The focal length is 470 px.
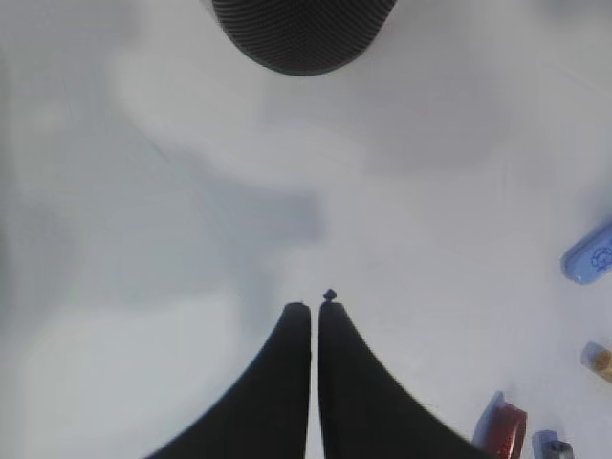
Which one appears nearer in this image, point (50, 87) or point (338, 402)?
point (338, 402)

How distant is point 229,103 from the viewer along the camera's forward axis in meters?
0.21

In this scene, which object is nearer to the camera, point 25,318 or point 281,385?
point 281,385

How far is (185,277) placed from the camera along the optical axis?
203 millimetres

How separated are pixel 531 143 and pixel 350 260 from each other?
10.0 centimetres

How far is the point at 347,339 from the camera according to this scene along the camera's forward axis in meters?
0.10

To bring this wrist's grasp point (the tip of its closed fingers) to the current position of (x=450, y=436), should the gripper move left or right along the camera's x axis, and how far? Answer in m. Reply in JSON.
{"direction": "right", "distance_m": 0.018}

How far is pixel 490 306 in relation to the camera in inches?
8.48

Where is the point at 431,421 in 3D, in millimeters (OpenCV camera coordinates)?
(18, 31, 70)

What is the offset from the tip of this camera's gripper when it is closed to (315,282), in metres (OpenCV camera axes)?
(0.001, -0.001, 0.087)

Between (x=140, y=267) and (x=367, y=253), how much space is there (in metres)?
0.10

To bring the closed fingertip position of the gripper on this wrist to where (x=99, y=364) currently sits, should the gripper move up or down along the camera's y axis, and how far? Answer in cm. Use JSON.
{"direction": "down", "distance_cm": 3.1}

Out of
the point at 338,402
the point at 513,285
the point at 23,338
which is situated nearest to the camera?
the point at 338,402

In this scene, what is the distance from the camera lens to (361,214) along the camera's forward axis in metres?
0.21

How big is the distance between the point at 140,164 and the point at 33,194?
0.04m

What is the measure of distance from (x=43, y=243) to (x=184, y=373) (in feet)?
0.26

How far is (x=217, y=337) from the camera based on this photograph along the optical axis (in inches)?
8.00

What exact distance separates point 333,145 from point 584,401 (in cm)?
16.5

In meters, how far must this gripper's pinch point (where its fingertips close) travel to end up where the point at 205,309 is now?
0.10

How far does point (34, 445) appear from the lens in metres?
0.20

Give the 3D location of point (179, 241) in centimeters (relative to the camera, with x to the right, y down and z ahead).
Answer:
(-5.5, 1.2, 20.3)

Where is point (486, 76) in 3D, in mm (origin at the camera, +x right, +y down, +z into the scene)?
(83, -64, 218)

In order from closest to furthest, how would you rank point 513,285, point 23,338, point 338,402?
point 338,402
point 23,338
point 513,285

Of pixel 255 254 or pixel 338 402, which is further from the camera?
pixel 255 254

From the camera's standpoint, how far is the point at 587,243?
220mm

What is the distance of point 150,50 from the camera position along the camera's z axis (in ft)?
0.67

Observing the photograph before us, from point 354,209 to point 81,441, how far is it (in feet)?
0.49
